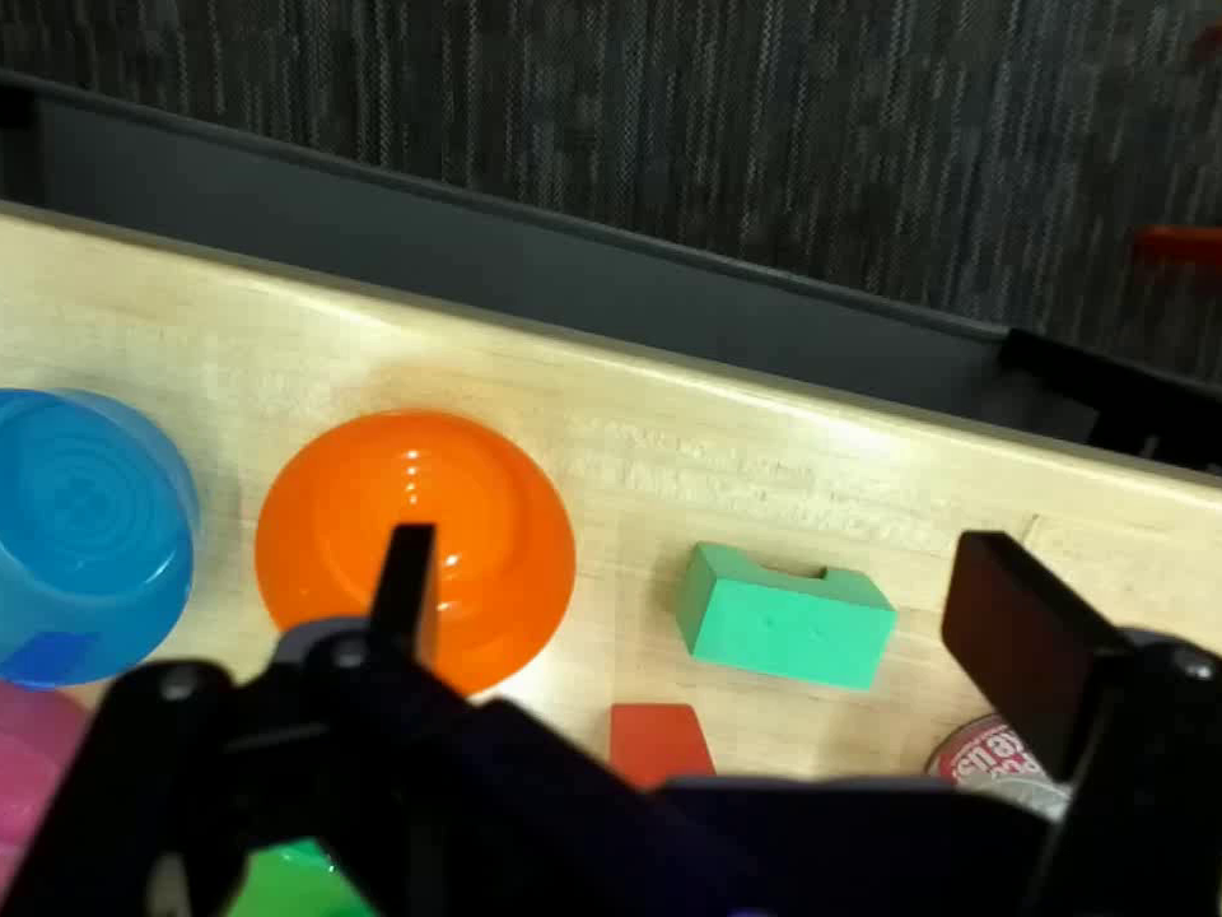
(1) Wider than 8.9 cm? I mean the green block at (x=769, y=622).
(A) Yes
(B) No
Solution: B
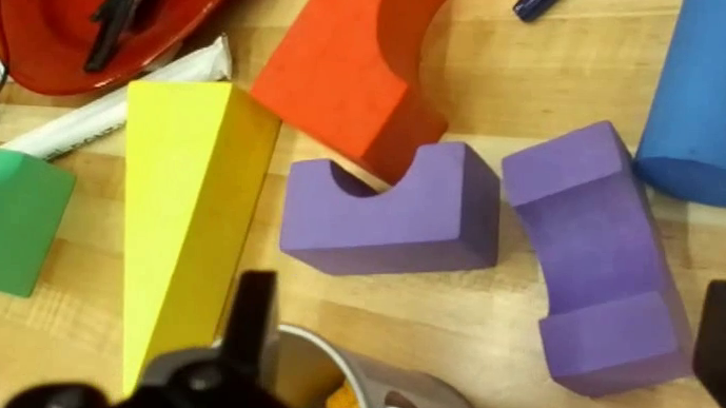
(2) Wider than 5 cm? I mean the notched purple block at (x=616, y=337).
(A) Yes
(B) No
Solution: B
